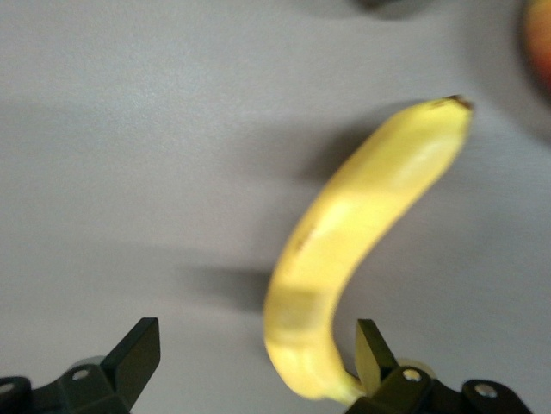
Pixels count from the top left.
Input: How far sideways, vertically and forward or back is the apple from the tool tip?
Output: Right by 12.3 centimetres, then up by 14.6 centimetres, then back by 0.6 centimetres.
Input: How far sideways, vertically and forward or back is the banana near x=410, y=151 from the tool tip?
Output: Right by 7.1 centimetres, then up by 9.0 centimetres, then back by 0.3 centimetres.
